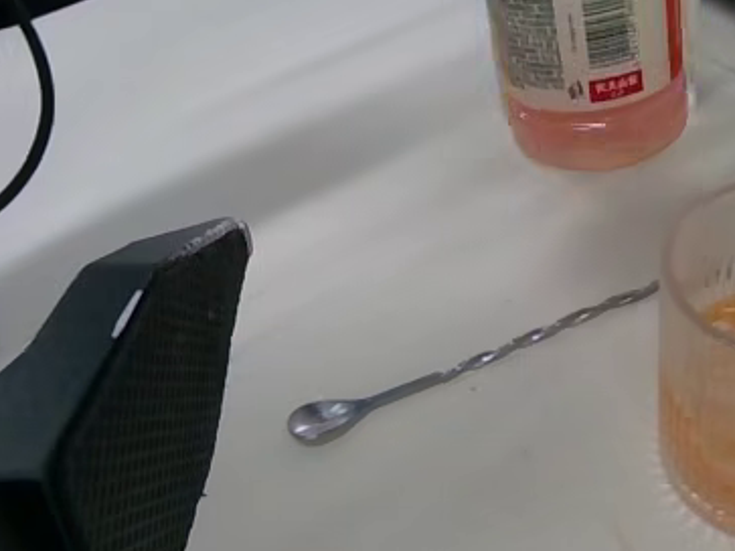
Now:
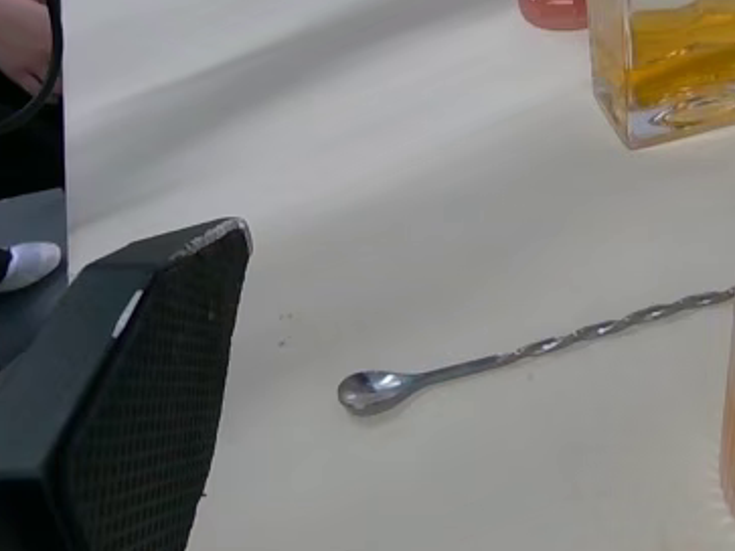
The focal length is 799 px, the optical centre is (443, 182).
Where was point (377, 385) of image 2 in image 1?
[327, 414]
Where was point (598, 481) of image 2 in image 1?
[549, 478]
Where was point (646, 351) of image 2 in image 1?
[580, 352]
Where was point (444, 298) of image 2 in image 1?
[382, 324]
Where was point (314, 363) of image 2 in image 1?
[261, 401]
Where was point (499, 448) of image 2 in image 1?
[452, 460]
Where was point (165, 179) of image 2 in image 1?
[84, 235]
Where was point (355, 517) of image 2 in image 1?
[319, 545]
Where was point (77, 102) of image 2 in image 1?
out of view
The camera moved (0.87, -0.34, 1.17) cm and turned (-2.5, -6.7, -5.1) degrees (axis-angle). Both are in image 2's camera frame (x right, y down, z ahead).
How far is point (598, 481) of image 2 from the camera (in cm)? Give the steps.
Same point in image 1: (549, 478)
Lens distortion: small
Corrected for the turn = (549, 478) rotated by (2.5, 6.7, 5.1) degrees = (618, 457)
Disparity in y = 457 − 481 = -24 px
Pixels from centre = 457 − 182 = 275 px
Depth = (focal length × move down − pixels from centre × move ahead) ÷ disparity = (799 × (-0.34) − 275 × 1.17) ÷ (-24) = (-271.66 − 321.75) ÷ (-24) = -593.41 ÷ (-24) = 24.7 cm
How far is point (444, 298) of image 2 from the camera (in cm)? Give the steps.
Same point in image 1: (382, 324)
Lens distortion: small
Corrected for the turn = (382, 324) rotated by (2.5, 6.7, 5.1) degrees = (465, 286)
Disparity in x = 465 − 444 = 21 px
Pixels from centre = 465 − 443 = 22 px
Depth = (focal length × move right − pixels from centre × move ahead) ÷ disparity = (799 × 0.87 − 22 × 1.17) ÷ 21 = (695.13 − 25.74) ÷ 21 = 669.39 ÷ 21 = 31.9 cm
